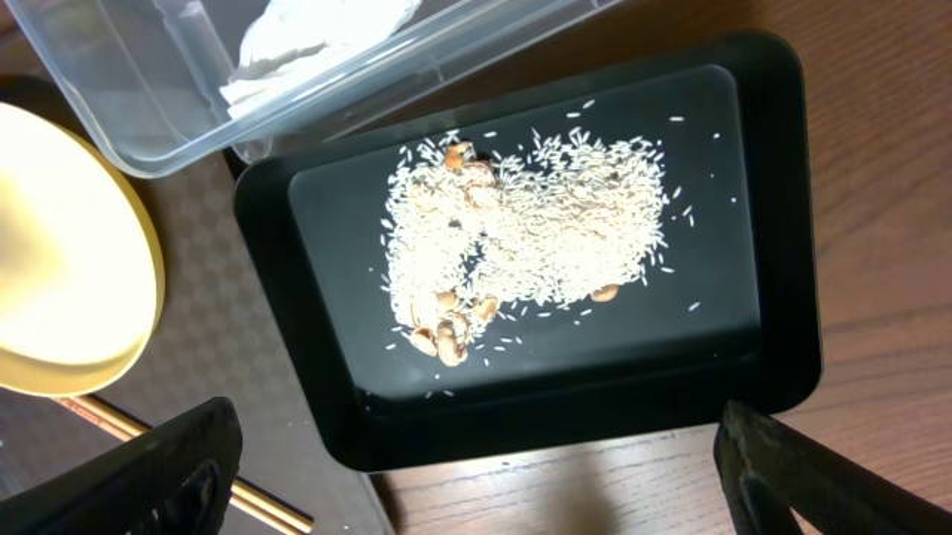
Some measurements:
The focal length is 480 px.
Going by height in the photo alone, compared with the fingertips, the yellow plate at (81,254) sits higher.
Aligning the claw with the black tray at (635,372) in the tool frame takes 9.8 cm to the right and 10.9 cm down.
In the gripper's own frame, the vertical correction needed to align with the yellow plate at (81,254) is 4.9 cm down.
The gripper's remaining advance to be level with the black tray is 16.7 cm.
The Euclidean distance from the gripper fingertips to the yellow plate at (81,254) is 32.9 cm.
